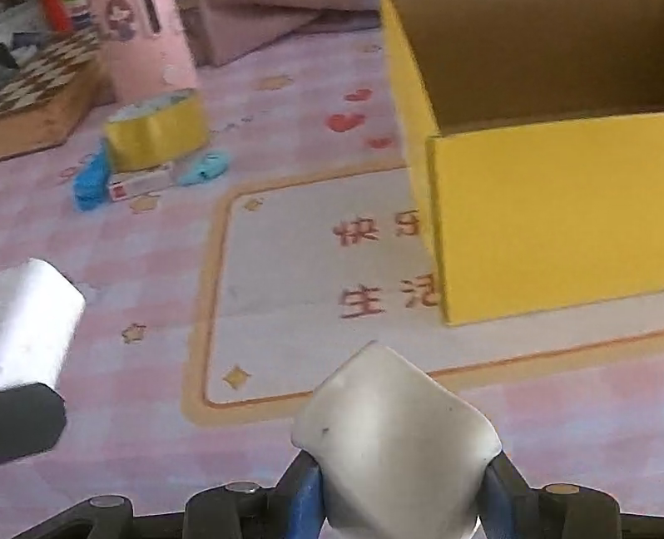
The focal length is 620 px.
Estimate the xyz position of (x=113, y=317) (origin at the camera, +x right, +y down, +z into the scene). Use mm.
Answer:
(-146, 30, 397)

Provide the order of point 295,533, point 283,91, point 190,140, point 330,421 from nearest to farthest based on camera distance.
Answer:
point 295,533
point 330,421
point 190,140
point 283,91

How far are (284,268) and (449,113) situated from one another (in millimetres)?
195

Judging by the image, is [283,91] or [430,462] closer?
[430,462]

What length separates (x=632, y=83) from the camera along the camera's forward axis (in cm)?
46.1

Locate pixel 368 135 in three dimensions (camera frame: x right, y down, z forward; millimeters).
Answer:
(28, -110, 503)

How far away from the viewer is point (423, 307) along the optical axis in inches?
13.85

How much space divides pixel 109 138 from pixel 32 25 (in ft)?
1.91

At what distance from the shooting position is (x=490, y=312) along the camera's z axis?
12.98 inches

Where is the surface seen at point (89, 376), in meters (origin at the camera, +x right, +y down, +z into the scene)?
(-0.151, 0.063, 0.361)

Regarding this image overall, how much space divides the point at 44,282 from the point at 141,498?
19.0 cm

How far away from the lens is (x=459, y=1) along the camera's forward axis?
16.60 inches

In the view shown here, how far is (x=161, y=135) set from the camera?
0.49 meters

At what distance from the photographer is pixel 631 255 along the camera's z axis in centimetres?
30.5

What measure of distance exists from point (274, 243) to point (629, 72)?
1.049 feet

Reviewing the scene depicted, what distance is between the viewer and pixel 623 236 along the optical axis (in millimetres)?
295

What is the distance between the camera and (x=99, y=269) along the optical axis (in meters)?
0.44

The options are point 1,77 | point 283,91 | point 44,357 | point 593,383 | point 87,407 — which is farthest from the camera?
point 1,77

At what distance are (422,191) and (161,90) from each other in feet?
1.17

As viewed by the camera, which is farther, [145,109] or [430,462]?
[145,109]

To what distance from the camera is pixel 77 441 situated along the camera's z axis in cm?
32.5

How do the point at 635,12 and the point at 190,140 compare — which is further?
the point at 190,140

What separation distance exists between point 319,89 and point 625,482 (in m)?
0.44
